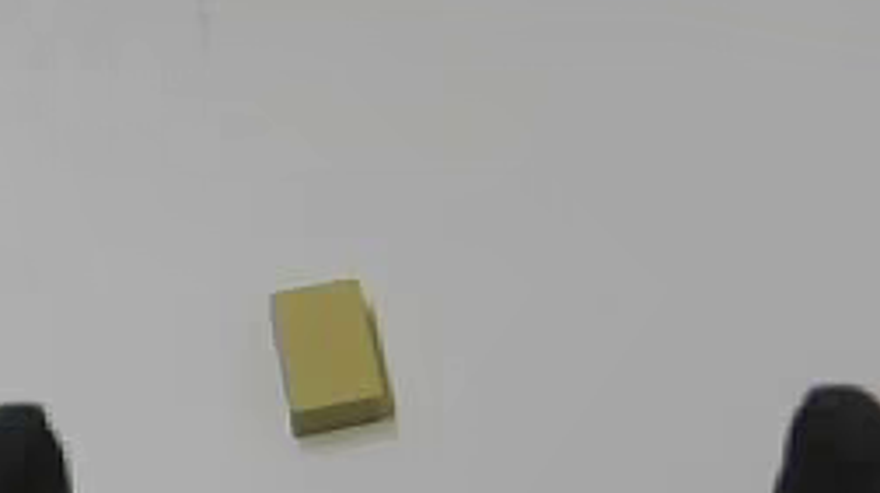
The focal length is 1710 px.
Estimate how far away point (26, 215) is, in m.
0.41
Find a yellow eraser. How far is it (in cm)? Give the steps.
Position in the image: (323, 323)
Endpoints: (317, 288), (345, 429)
Span in the image = sqrt((345 - 317)^2 + (429 - 288)^2) = 144 px
Physical span ≈ 3.3 cm
Depth = focal length * physical span / span in the image = 1710 * 3.3 / 144 = 39.2 cm
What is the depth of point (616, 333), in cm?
39.3
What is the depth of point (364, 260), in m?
0.40
